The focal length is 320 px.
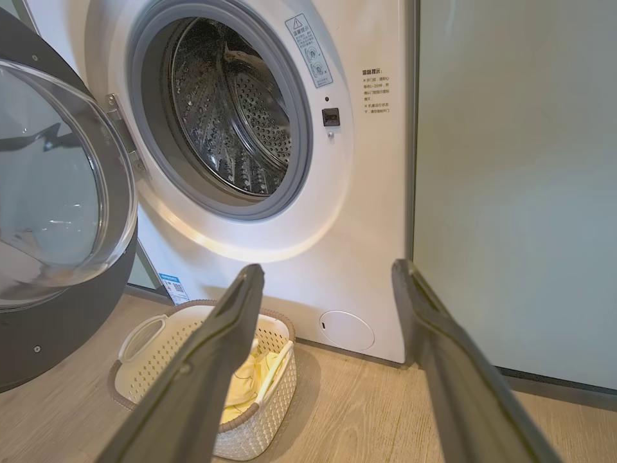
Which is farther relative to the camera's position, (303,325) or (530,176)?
(303,325)

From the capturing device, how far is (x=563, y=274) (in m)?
0.365

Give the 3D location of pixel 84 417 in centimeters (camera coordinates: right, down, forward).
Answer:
(-45.5, 37.8, 64.8)

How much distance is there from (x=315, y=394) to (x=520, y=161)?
1.700 ft

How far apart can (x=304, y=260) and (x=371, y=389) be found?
0.282 metres

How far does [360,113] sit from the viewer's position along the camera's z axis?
36.5 cm

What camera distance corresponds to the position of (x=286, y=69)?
38.7cm

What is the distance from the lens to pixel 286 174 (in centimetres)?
48.0

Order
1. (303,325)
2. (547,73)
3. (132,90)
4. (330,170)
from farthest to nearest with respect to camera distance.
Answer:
(303,325) > (132,90) > (330,170) > (547,73)

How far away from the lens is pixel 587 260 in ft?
1.129

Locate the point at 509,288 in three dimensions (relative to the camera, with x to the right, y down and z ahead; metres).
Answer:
(0.271, 0.077, 0.407)

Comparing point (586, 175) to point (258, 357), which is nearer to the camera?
point (586, 175)

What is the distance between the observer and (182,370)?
0.229 ft

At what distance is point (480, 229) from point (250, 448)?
44.8 cm

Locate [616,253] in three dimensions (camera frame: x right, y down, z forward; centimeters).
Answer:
(34.9, 2.5, 32.6)

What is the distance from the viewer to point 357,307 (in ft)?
1.801

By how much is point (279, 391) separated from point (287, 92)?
0.440 m

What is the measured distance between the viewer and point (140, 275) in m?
0.846

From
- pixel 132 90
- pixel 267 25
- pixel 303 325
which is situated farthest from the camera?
pixel 303 325

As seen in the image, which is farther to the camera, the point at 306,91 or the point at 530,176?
the point at 306,91

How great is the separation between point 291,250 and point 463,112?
34.2 cm

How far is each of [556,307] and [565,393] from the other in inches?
8.36

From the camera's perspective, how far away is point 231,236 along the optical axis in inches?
24.24
